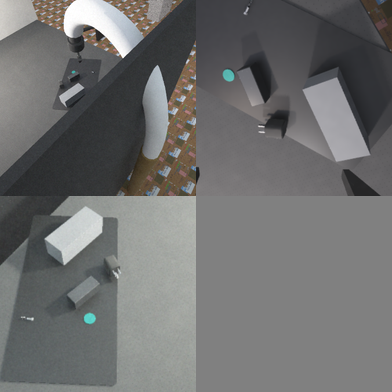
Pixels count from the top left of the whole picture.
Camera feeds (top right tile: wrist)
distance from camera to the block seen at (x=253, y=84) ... 40.6 cm
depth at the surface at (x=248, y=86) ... 41.0 cm
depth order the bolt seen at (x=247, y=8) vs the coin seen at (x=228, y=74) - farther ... the coin
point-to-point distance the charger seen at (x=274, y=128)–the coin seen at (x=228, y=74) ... 13.5 cm
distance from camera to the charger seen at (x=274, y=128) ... 43.2 cm
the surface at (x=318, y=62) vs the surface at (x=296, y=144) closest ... the surface at (x=318, y=62)
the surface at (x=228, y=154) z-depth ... 53.2 cm
